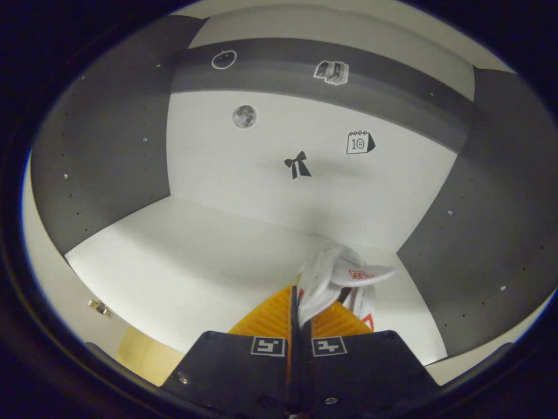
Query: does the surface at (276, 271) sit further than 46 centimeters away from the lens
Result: No
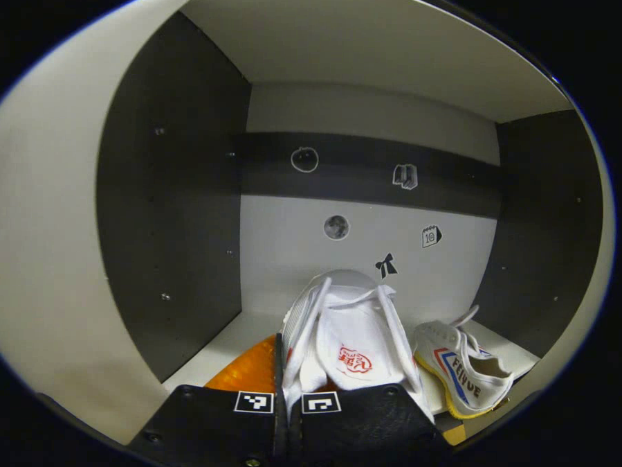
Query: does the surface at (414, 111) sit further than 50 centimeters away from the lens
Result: No
